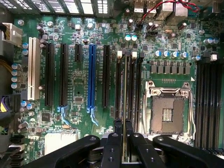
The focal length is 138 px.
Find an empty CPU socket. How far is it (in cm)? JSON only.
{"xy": [168, 112], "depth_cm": 20.9}
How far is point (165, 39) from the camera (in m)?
0.209
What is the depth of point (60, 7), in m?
0.184
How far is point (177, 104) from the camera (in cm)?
20.9
